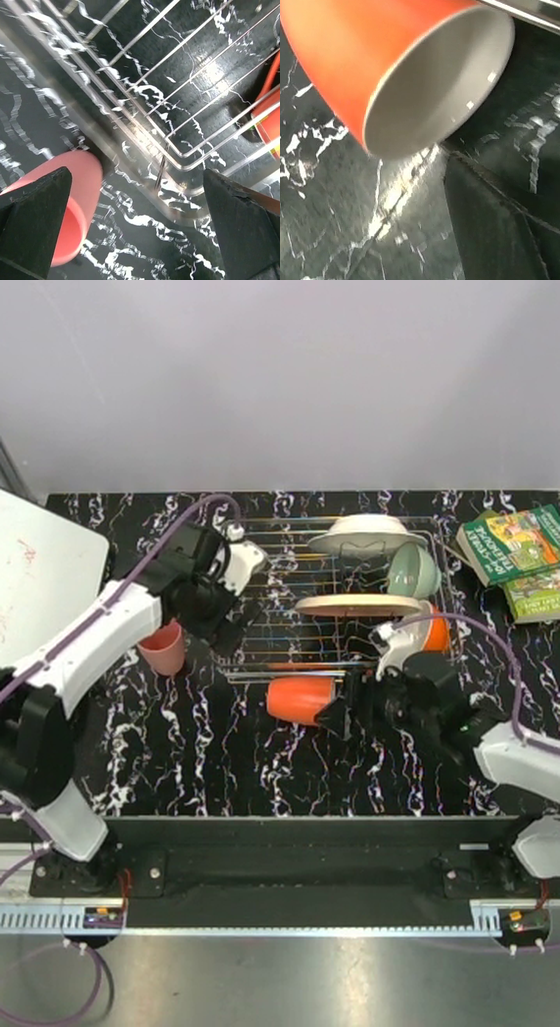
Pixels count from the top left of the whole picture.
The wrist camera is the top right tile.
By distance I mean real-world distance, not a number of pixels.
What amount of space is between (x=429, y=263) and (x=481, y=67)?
0.356 ft

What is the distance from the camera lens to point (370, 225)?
0.764 ft

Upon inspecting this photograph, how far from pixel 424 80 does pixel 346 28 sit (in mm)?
48

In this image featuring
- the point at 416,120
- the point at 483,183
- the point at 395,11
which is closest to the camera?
the point at 483,183

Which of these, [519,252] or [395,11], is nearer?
[519,252]

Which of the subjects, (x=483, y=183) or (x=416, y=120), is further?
(x=416, y=120)

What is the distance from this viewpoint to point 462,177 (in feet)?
0.423

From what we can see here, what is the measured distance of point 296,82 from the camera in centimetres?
26.0

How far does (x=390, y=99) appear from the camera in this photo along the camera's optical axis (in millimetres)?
161

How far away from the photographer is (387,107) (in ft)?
0.526

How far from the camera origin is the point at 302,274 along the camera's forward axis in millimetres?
255

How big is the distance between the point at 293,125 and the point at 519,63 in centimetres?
15.3

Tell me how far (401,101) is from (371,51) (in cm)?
3.5

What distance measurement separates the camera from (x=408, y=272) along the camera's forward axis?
0.731 ft

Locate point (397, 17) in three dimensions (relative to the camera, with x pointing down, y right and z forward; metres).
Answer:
(-0.046, -0.008, 0.141)

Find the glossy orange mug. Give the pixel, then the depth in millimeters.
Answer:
(361, 28), 146 millimeters

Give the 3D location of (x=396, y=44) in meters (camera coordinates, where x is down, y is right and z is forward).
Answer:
(-0.035, -0.008, 0.139)

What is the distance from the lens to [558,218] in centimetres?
8.9
